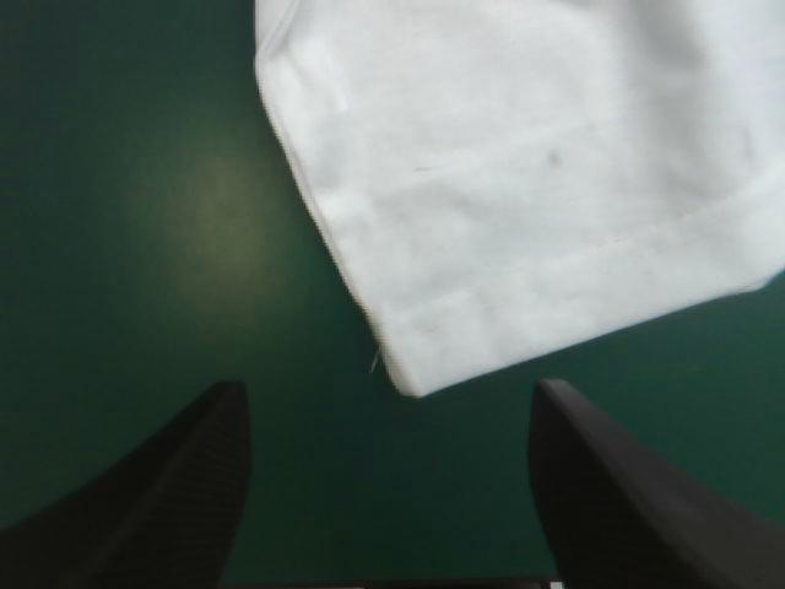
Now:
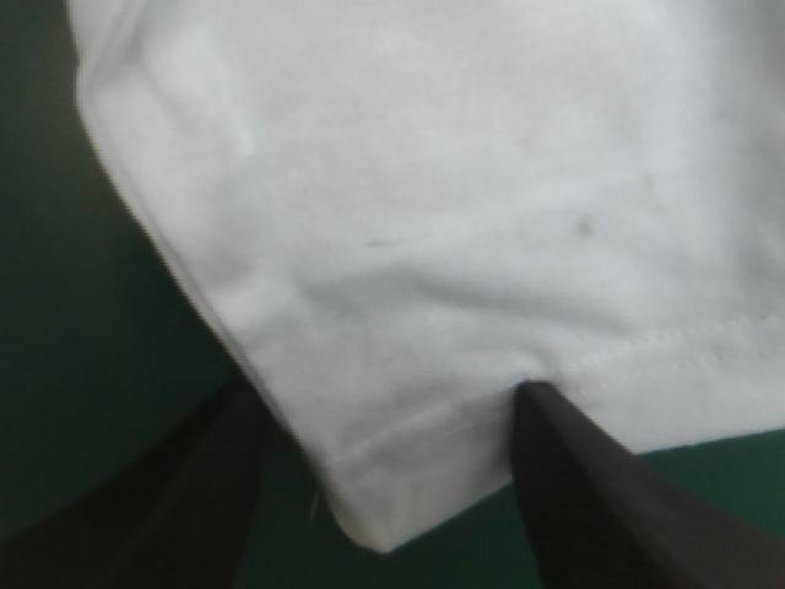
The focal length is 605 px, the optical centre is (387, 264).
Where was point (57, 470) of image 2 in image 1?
[221, 331]
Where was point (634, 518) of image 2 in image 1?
on the gripper
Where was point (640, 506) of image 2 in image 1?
on the gripper
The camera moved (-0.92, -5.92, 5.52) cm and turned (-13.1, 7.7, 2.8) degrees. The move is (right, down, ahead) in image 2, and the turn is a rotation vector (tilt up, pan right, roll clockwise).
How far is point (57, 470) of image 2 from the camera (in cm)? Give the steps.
In image 1: (221, 331)
Lens distortion: small
Without the rotation = (221, 331) rotated by (13.1, -7.7, -2.8) degrees = (130, 202)
Parallax in y = 202 - 470 = -268 px
Pixels from centre = 202 - 264 = -62 px
Depth = (focal length · move down - pixels from centre · move ahead) / parallax = (605 · (-5.92) - (-62) · 5.52) / (-268) = (-3581.6 - (-342.24)) / (-268) = -3239.36 / (-268) = 12.1 cm
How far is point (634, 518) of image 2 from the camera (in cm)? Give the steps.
In image 1: it moves with the camera, so can't triangulate
Depth ≈ 7.2 cm
